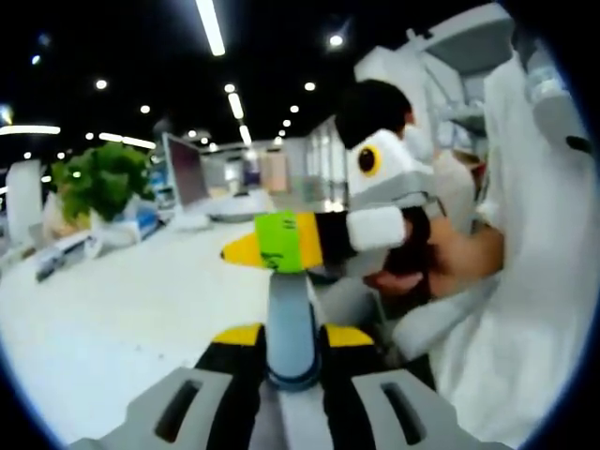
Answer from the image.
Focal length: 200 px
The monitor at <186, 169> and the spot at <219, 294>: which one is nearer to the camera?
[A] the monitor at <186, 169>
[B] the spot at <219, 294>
[B]
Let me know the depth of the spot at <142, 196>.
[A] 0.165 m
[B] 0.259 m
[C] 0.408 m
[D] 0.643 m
[C]
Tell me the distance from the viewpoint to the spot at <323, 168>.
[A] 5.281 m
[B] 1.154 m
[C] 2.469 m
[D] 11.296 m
[A]
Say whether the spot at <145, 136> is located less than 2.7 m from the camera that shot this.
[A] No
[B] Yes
[A]
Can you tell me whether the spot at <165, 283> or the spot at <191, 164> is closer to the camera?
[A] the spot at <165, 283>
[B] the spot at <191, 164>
[A]
